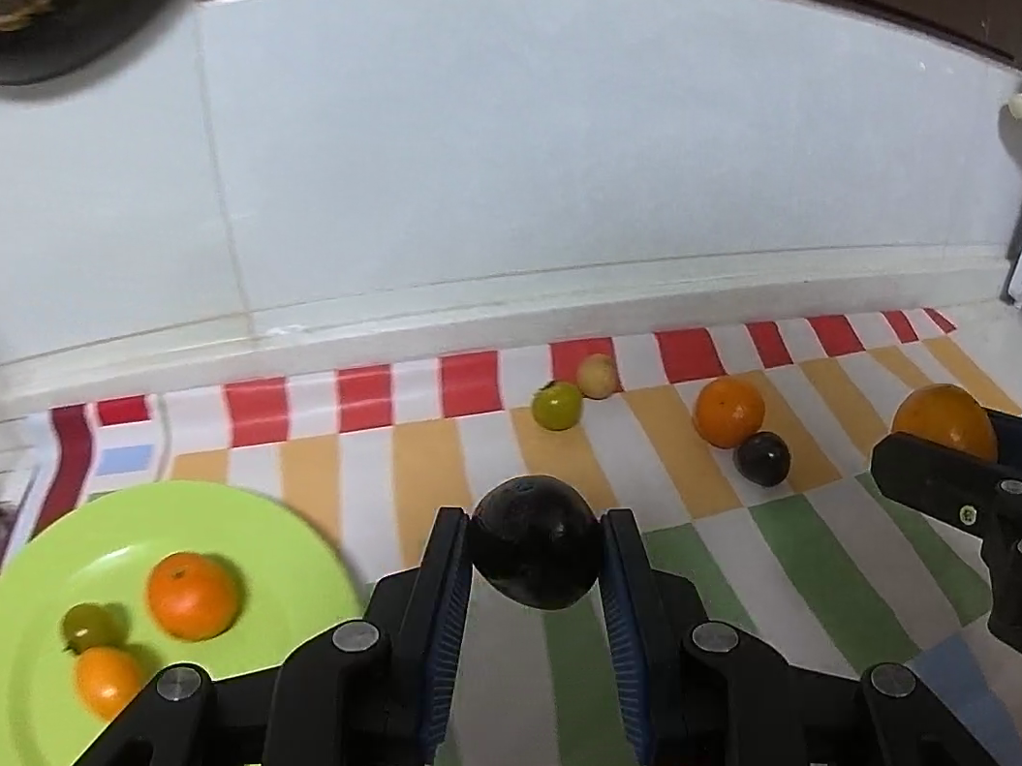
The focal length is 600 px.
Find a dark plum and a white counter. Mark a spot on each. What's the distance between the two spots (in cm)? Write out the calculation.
Dark plum: pixel (537, 555), depth ≈ 10.8 cm
White counter: pixel (1016, 337), depth ≈ 45.1 cm
Difference in the image plane ≈ 48.8 cm
Depth difference = 45.1 - 10.8 = 34.3 cm
Distance = √(difference in the image plane² + depth difference²) = √(48.8² + 34.3²) = 59.6 cm
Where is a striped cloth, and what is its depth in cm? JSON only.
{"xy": [793, 569], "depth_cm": 26.4}
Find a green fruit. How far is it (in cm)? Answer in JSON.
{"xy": [556, 408], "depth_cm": 33.7}
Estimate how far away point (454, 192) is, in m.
0.330
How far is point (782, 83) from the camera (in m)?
0.336
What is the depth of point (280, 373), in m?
0.347
